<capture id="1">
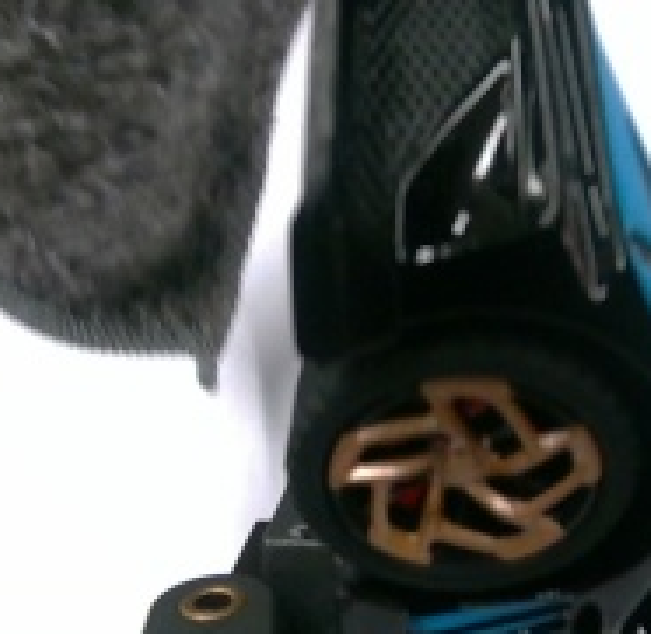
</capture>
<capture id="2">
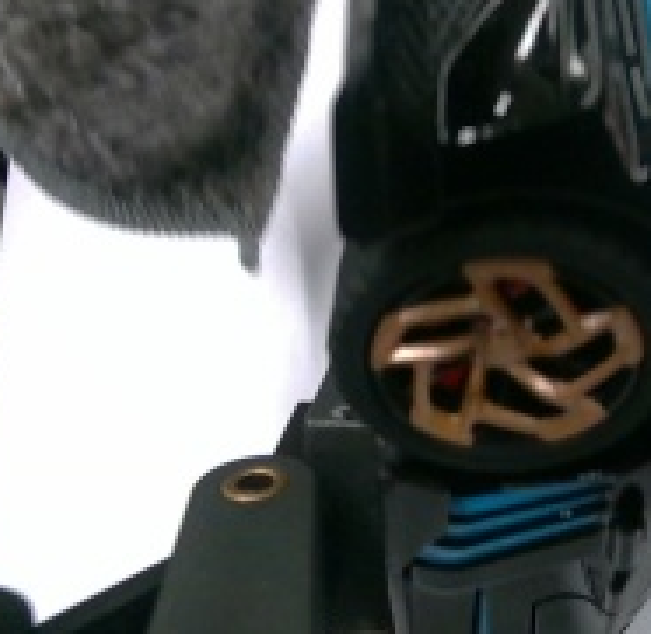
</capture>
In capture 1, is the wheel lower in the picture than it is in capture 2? yes
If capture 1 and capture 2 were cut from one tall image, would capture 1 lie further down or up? up
